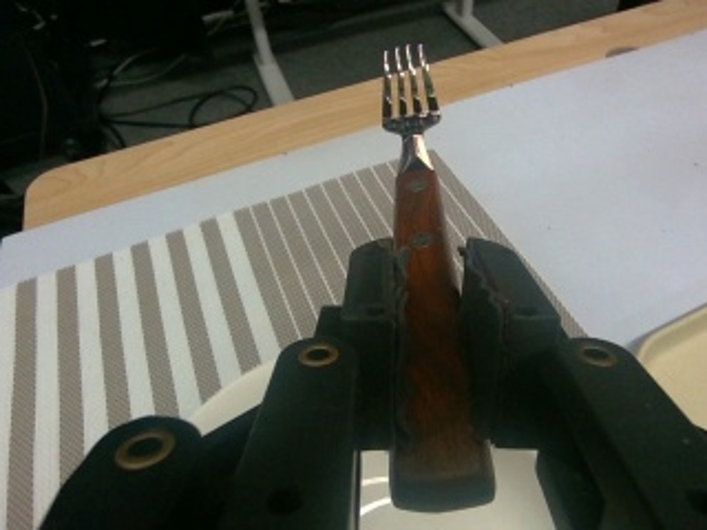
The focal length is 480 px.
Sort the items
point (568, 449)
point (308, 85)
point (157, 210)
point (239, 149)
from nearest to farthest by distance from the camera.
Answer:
point (568, 449) < point (157, 210) < point (239, 149) < point (308, 85)

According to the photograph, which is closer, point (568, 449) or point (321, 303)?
point (568, 449)

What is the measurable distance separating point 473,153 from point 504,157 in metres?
0.022

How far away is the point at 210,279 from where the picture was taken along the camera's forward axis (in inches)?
11.59

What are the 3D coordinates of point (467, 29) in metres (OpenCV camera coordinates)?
(0.397, -0.819, 1.642)

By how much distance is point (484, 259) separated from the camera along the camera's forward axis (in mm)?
91

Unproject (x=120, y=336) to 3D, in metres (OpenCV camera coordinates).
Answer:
(-0.129, 0.040, 0.275)

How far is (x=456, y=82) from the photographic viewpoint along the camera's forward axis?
0.427 meters

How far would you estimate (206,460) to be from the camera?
6.2 centimetres

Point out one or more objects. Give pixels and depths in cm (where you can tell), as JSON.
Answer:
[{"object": "fork", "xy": [416, 208]}, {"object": "striped placemat", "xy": [191, 274], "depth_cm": 29.8}]

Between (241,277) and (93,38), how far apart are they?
172.2 centimetres

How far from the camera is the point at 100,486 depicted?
0.179ft

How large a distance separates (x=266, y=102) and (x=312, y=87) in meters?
0.153

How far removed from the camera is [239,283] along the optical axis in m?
0.291

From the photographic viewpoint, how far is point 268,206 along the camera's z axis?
33.0 centimetres

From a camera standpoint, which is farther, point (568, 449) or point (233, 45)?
point (233, 45)

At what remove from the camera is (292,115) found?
0.430 metres

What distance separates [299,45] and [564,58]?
1.425m
